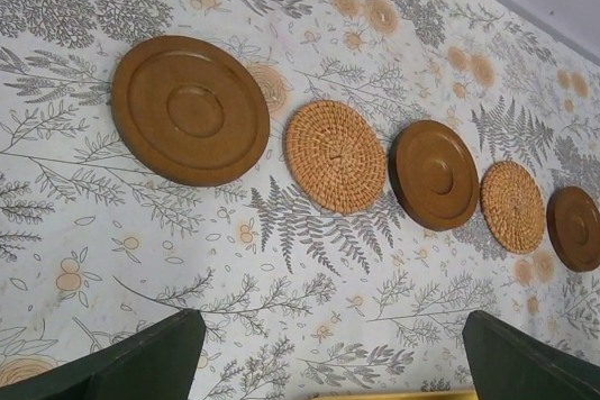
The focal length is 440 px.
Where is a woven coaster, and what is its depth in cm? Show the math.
Pixel: (334, 151)
Edge pixels: (294, 115), (377, 198)
Size in pixels = sqrt((377 - 294)^2 + (198 - 115)^2) = 117 px
True size: about 9.8 cm
Depth = focal length * true size / size in pixels = 440 * 9.8 / 117 = 36.9 cm
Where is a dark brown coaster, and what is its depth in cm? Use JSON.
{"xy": [189, 107], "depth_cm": 30.8}
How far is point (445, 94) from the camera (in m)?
0.46
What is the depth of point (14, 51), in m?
0.26
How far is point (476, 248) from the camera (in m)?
0.45
